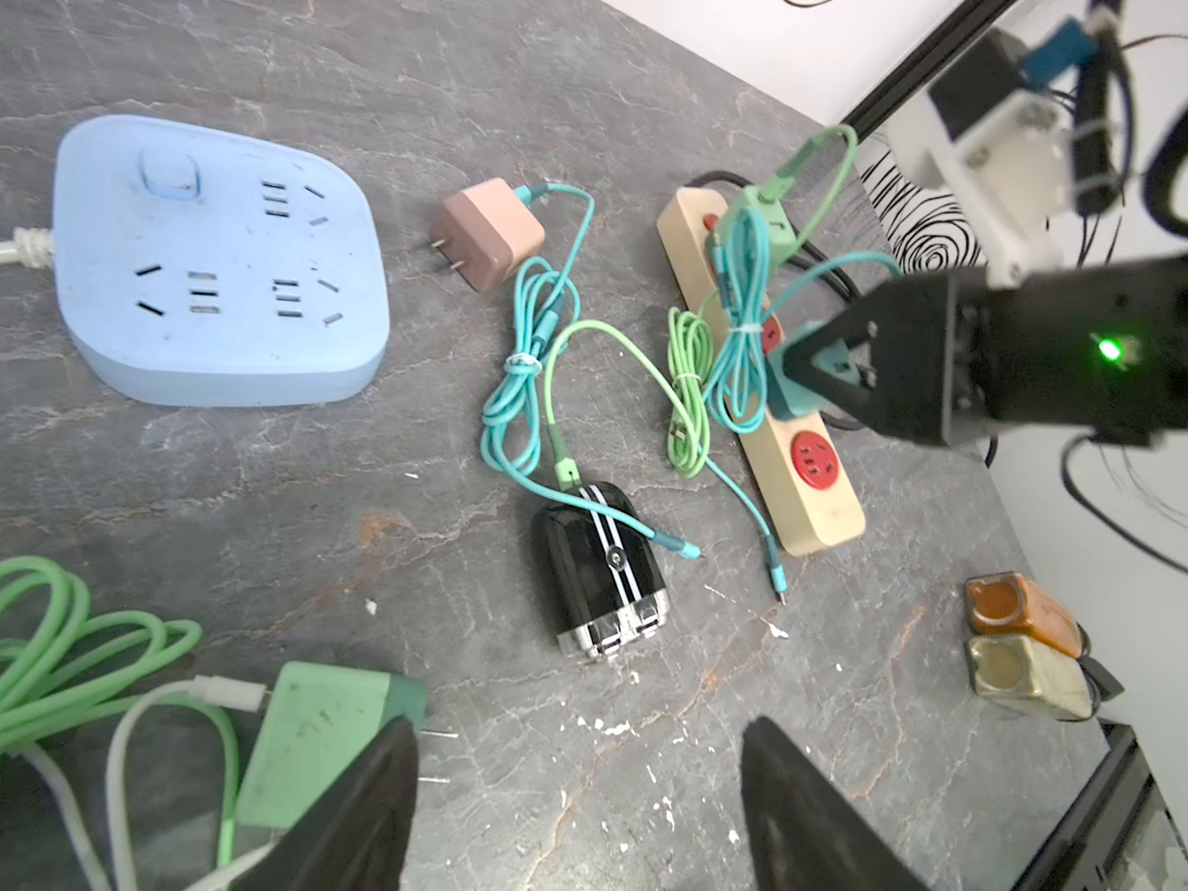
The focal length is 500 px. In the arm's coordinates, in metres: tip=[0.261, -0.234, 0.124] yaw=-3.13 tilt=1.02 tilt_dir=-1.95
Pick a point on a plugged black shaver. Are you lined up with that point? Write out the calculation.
Plugged black shaver: at (599, 564)
Spot straight below the gripper: (417, 716)
Offset right in the image ≈ 0.061 m
Offset up in the image ≈ 0.054 m
Image right, in the arm's axes = (cos(yaw), sin(yaw)) = (cos(-3.13), sin(-3.13)) = (-1.000, -0.012)
Image up, in the arm's axes = (-sin(yaw), cos(yaw)) = (0.012, -1.000)
Move = offset right × image right + offset up × image up = 0.061 × (-1.000, -0.012) + 0.054 × (0.012, -1.000) = (-0.060, -0.055) m
New position = tip + move = (0.261, -0.234) + (-0.060, -0.055) = (0.201, -0.289) m
Distance to move = √((-0.060)² + (-0.055)²) = 0.081 m
Lined up (within 0.02 m)? 0.081 ≥ 0.02, so no
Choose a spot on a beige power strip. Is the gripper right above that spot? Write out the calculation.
Beige power strip: at (817, 517)
Spot straight below the gripper: (417, 716)
Offset right in the image ≈ 0.216 m
Offset up in the image ≈ 0.099 m
Image right, in the arm's axes = (cos(yaw), sin(yaw)) = (cos(-3.13), sin(-3.13)) = (-1.000, -0.012)
Image up, in the arm's axes = (-sin(yaw), cos(yaw)) = (0.012, -1.000)
Move = offset right × image right + offset up × image up = 0.216 × (-1.000, -0.012) + 0.099 × (0.012, -1.000) = (-0.215, -0.102) m
New position = tip + move = (0.261, -0.234) + (-0.215, -0.102) = (0.046, -0.336) m
Distance to move = √((-0.215)² + (-0.102)²) = 0.238 m
Lined up (within 0.02 m)? 0.238 ≥ 0.02, so no
